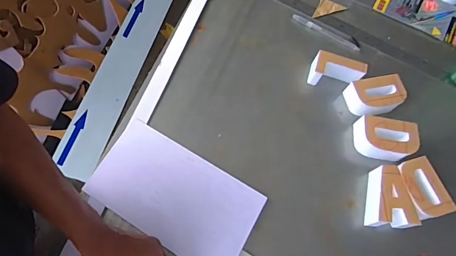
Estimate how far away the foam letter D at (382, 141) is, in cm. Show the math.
Endpoints: (352, 133), (420, 145)
Real size ≈ 10.9 cm
Size in the image = sqrt((420 - 352)^2 + (145 - 133)^2) = 69 px
Focal length ≈ 360 px
Depth = focal length * real size / size in the image = 360 * 10.9 / 69 = 56.9 cm
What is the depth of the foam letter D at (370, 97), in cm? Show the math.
Endpoints: (345, 101), (405, 89)
Real size ≈ 10.5 cm
Size in the image = sqrt((405 - 345)^2 + (101 - 89)^2) = 61 px
Depth = focal length * real size / size in the image = 360 * 10.5 / 61 = 62.0 cm
